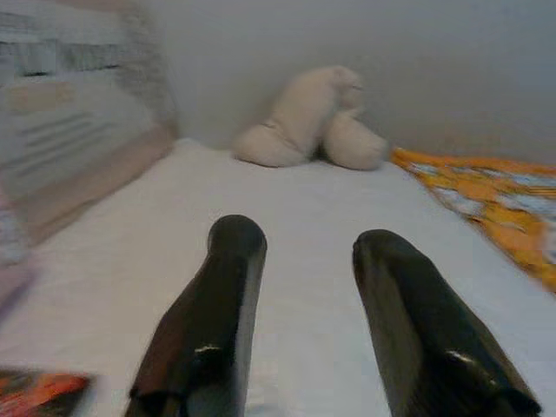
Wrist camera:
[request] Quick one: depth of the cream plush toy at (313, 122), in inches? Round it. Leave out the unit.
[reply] 41
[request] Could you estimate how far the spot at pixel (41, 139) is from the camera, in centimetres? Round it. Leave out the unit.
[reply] 63
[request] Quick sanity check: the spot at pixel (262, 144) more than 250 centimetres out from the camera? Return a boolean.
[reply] false
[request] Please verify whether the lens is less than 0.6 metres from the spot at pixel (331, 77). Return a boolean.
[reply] false
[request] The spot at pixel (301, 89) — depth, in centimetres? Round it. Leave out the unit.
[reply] 104
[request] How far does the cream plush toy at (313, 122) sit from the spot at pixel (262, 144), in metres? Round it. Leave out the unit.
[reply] 0.16
